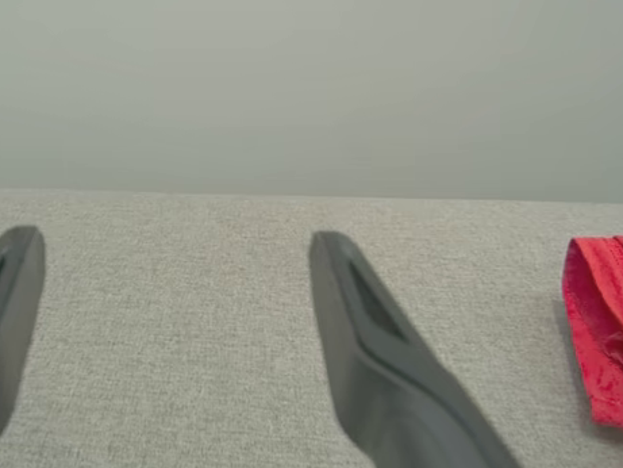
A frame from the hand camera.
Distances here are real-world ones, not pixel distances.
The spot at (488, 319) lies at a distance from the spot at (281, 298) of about 10 centimetres.
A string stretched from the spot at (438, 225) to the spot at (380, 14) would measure 27 centimetres.
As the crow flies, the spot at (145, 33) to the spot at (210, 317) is 40 centimetres.
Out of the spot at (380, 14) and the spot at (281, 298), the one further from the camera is the spot at (380, 14).
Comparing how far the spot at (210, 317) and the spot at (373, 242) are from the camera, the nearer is the spot at (210, 317).
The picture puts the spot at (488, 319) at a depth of 36 centimetres.
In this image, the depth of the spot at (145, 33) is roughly 64 centimetres.
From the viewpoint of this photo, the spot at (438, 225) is 46 centimetres away.
